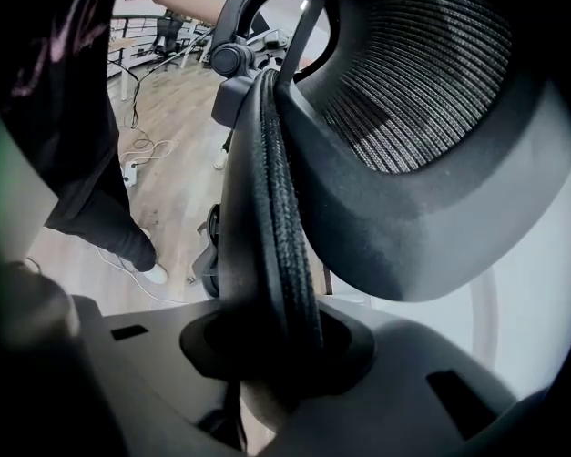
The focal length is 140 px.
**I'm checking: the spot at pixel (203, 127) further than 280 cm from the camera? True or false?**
false

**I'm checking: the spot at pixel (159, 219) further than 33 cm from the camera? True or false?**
true

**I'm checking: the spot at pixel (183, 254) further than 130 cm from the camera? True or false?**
false

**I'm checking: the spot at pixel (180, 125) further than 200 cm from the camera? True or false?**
false

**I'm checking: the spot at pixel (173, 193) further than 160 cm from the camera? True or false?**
false

